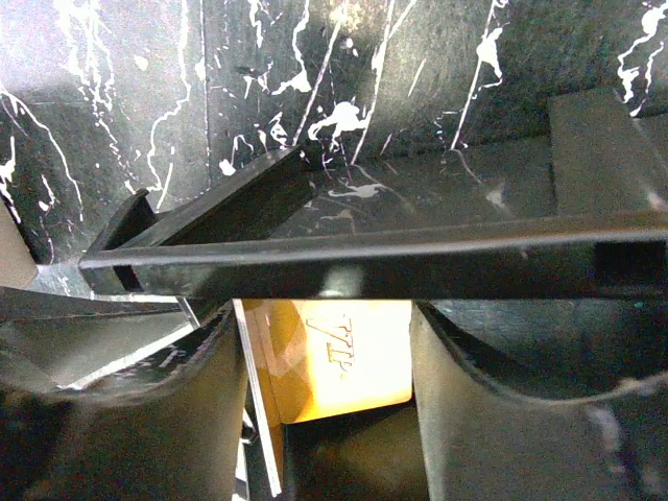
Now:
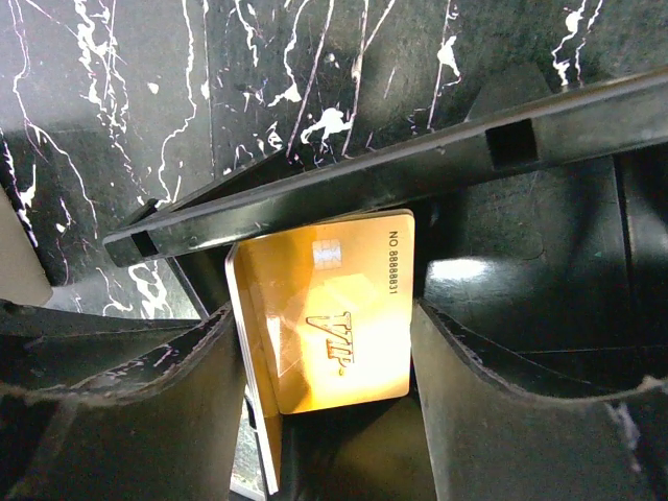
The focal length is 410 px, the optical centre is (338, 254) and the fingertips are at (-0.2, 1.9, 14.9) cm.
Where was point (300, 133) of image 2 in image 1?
[307, 127]
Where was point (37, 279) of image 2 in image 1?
[21, 256]
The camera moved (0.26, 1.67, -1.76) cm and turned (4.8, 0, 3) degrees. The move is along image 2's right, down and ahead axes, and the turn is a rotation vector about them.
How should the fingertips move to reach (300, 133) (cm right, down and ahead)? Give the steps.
Same point in image 1: (307, 127)
Lens distortion: small
Without the rotation = (307, 127) rotated by (-4.8, 0, -3) degrees = (302, 165)
Shift in y = 165 - 133 = 32 px
Pixels from centre = 165 - 254 = -89 px
Depth = (focal length × move down - pixels from centre × move ahead) / shift = (410 × 1.67 - (-89) × (-1.76)) / 32 = (684.7 - 156.64) / 32 = 528.06 / 32 = 16.5 cm
Right of the camera = (x - centre x) × depth / focal length = (300 - 338) × 16.5 / 410 = -1.5 cm
Down from the camera = (y - centre y) × depth / focal length = (133 - 254) × 16.5 / 410 = -4.9 cm
Offset = (right, down, depth) - fingertips = (-1.5, -4.9, 16.5) - (-0.2, 1.9, 14.9) = (-1.3, -6.8, 1.6) cm
If I closed now, would that point be between the fingertips? no
